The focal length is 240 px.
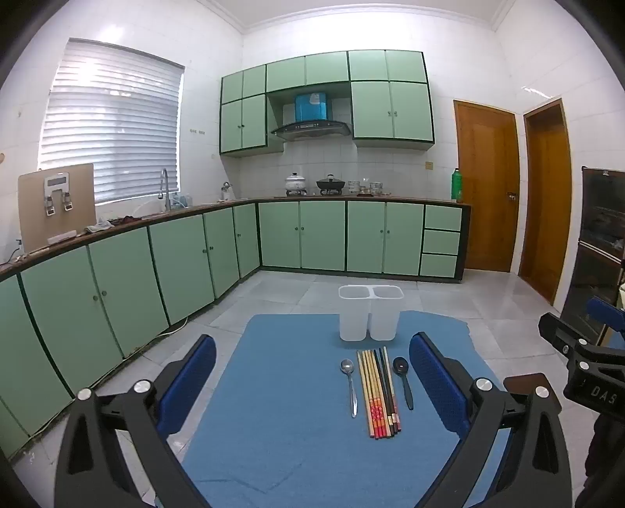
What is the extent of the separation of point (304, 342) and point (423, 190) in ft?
7.972

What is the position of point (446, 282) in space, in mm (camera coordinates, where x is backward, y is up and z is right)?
(-2103, -165, 1329)

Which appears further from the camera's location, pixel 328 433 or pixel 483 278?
pixel 483 278

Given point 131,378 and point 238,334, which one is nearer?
point 131,378

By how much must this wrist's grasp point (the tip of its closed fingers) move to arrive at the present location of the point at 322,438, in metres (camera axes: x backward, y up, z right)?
(-0.180, -0.242, 0.016)

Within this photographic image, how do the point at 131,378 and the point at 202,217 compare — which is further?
the point at 202,217

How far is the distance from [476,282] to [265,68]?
3.267 metres

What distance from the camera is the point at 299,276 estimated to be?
2.434 metres

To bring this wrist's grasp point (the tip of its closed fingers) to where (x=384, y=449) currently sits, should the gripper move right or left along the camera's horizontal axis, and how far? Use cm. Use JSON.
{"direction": "right", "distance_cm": 11.2}

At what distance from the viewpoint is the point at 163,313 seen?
4.361ft

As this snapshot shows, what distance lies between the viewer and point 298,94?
215.9cm

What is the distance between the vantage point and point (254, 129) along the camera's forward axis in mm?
2263

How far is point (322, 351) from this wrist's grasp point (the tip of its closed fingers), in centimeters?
44.1

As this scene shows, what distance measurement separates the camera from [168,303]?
1.370 metres

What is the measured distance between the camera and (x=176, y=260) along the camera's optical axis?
1424mm

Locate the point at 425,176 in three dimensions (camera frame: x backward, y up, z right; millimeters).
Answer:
(-2319, 996, 1264)

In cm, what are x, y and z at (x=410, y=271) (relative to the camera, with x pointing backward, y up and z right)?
(-218.2, -5.9, 94.8)

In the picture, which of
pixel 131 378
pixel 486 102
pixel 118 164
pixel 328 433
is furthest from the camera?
pixel 486 102

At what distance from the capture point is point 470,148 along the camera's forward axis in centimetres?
204.0

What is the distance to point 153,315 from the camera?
4.102 feet

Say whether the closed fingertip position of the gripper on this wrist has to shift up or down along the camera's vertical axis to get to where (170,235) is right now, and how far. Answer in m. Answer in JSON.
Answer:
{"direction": "up", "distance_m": 0.233}

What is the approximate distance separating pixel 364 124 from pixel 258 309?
1.915 metres

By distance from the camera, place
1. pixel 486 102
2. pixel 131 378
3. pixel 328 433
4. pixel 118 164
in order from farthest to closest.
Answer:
pixel 486 102
pixel 118 164
pixel 131 378
pixel 328 433

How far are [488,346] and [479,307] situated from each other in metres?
0.557

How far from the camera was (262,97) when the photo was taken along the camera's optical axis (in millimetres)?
2114

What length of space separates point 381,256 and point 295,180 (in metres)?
1.197

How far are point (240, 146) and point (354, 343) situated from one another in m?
2.529
